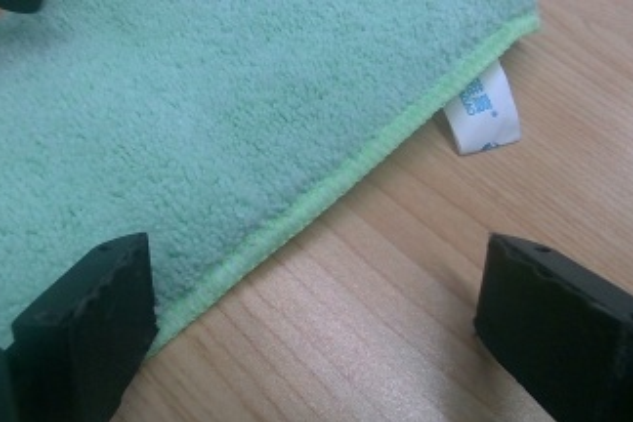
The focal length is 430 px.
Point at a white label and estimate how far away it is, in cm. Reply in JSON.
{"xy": [481, 118], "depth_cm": 12.5}
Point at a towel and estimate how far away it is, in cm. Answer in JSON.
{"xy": [108, 126], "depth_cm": 10.8}
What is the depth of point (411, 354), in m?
0.098
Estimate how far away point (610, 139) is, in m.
0.128
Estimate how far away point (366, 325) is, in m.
0.101
